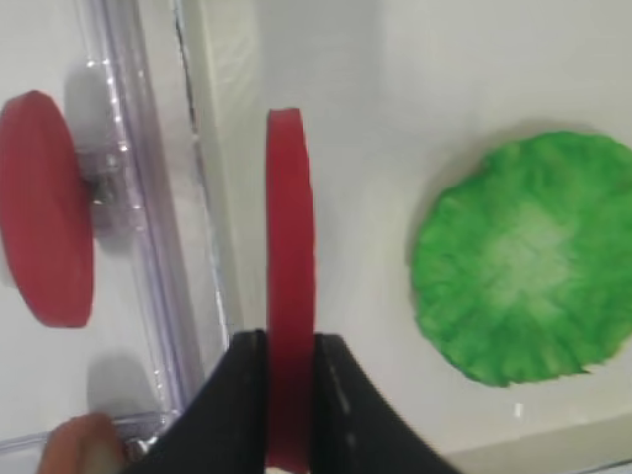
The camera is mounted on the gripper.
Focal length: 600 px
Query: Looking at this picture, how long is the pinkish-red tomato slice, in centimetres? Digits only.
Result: 6.9
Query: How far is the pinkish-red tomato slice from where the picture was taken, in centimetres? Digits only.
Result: 10.7
